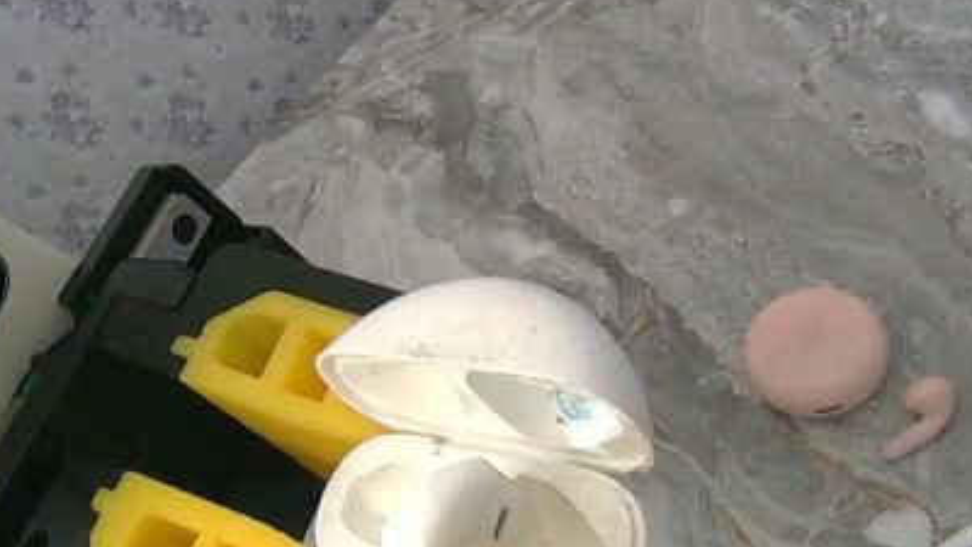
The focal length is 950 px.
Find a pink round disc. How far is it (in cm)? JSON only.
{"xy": [815, 353], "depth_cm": 33.0}
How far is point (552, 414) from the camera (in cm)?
11.2
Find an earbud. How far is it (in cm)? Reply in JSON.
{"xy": [927, 397], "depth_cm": 30.8}
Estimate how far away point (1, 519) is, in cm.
15.1
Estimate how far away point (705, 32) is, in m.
0.499
